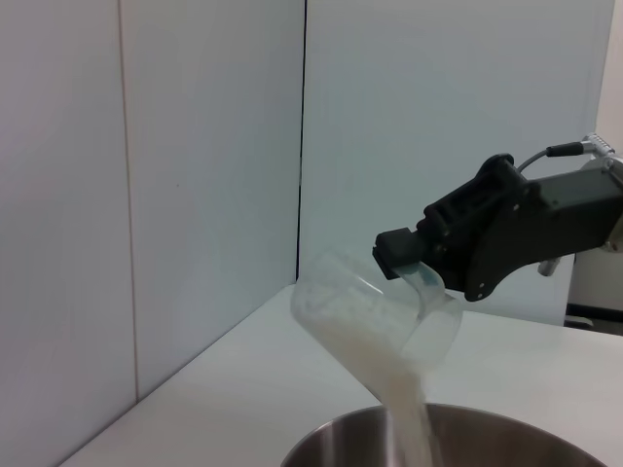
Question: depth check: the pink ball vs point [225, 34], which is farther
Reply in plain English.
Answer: I don't see any pink ball in this image.

